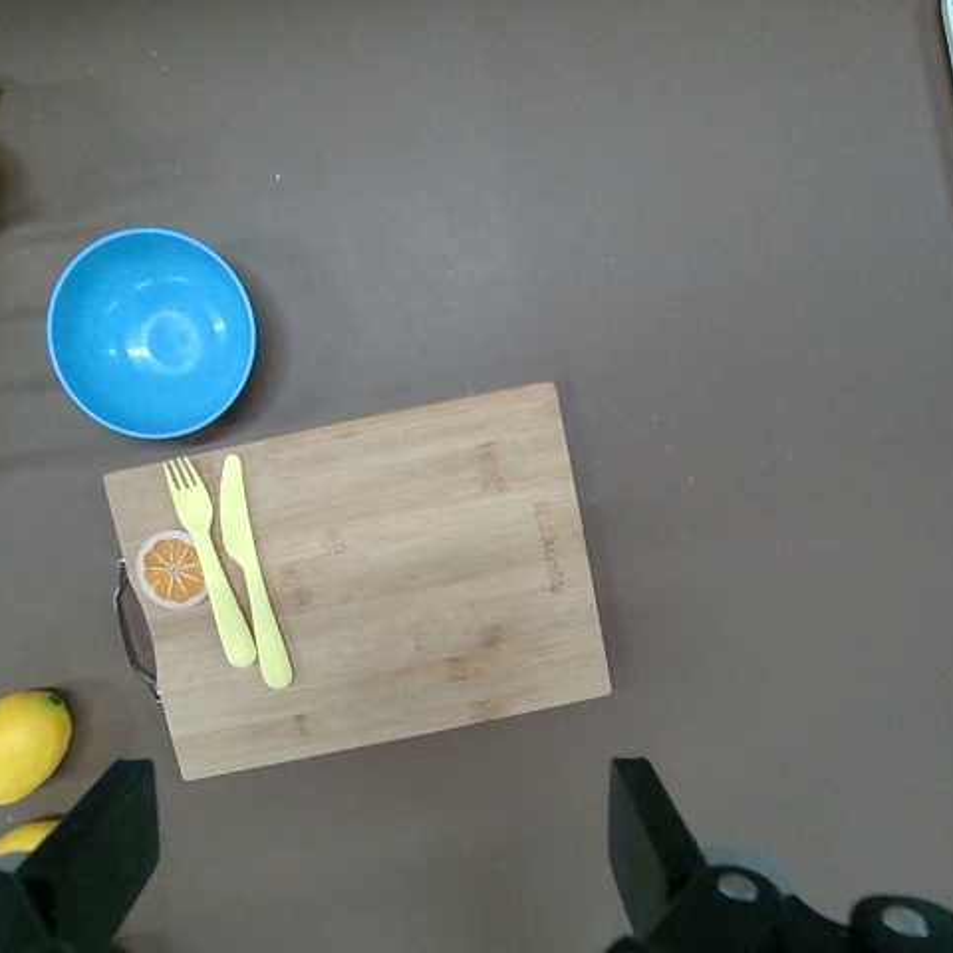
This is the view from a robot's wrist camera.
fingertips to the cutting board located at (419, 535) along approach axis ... 39.4 cm
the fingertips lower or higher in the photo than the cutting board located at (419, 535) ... lower
